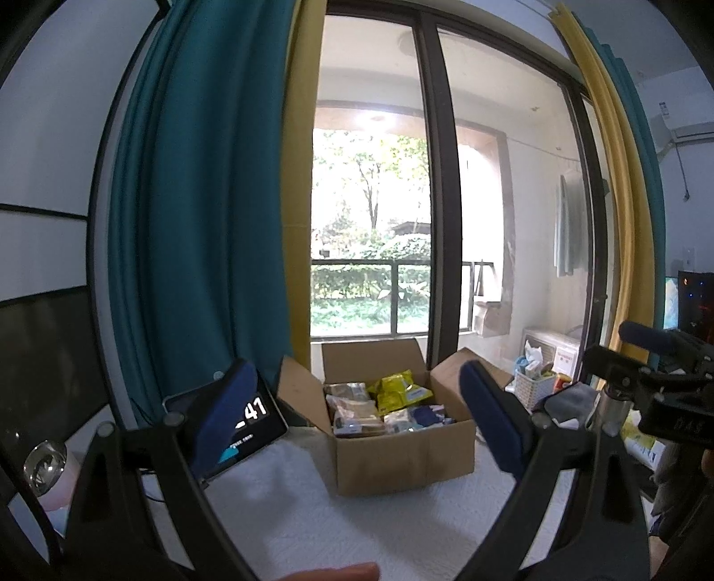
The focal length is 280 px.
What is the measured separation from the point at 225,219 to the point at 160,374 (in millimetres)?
392

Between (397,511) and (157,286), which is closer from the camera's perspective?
(397,511)

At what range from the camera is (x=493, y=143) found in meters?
1.656

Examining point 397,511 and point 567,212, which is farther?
point 567,212

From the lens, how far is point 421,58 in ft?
2.121

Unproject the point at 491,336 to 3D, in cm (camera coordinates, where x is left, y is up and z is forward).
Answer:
(-122.1, -43.1, 219.3)

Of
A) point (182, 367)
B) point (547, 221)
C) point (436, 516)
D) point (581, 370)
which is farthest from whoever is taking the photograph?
point (547, 221)

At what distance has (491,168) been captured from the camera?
5.798 ft

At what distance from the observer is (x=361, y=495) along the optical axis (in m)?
0.385

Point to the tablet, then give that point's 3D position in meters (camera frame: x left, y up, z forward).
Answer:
[250,425], at (0.221, -0.291, 0.498)

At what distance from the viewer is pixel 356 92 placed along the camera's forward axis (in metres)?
1.249

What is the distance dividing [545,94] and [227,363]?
8.064 ft

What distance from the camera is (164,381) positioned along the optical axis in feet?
1.661

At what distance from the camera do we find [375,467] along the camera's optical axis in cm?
37.8

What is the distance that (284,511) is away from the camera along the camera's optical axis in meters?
0.331

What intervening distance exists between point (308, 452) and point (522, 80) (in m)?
2.388

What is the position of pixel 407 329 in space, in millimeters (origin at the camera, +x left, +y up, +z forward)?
(-443, -350, 2246)

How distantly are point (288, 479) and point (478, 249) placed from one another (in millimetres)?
2165
